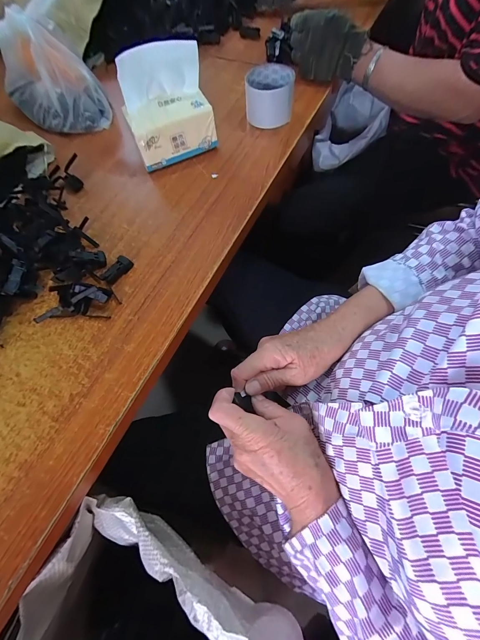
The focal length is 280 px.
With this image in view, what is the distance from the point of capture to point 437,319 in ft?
0.71

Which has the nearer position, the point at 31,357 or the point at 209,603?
the point at 209,603

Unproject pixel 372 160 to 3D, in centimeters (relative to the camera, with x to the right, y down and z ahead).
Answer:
(29.1, -34.9, 61.0)

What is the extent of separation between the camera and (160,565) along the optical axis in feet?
0.96

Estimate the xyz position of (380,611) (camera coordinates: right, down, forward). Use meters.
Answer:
(0.100, 0.207, 0.198)

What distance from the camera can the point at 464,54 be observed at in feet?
1.40

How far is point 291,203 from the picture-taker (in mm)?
684

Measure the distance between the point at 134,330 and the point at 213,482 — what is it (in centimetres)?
23.0

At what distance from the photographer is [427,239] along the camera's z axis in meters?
0.32

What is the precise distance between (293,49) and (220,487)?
2.562 ft

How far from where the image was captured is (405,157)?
23.07 inches

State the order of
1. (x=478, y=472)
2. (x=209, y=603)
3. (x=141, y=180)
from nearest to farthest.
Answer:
(x=478, y=472), (x=209, y=603), (x=141, y=180)

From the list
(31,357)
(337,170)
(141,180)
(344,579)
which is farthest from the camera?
(337,170)

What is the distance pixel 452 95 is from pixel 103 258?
0.61 metres

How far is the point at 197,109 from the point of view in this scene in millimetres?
434

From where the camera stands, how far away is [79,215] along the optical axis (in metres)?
0.45

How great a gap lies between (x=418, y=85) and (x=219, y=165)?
1.201 ft

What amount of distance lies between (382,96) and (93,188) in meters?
0.56

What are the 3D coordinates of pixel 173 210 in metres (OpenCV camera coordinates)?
(-0.108, -0.176, 0.449)

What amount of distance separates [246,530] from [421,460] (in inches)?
10.76

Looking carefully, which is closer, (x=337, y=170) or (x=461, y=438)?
(x=461, y=438)

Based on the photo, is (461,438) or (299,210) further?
(299,210)

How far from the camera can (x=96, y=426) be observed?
0.32 m
